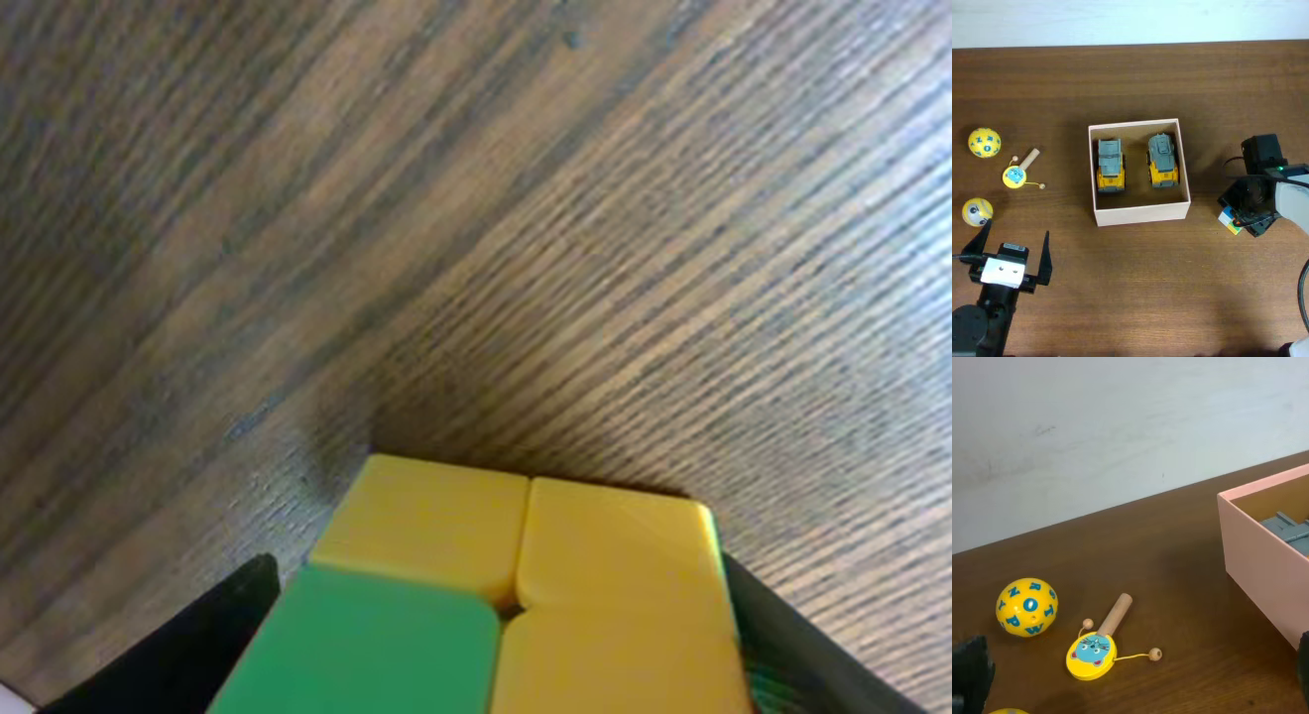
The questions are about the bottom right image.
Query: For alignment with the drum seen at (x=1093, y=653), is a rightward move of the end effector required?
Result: no
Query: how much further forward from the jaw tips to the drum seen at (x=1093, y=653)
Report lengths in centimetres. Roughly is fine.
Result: 16 centimetres
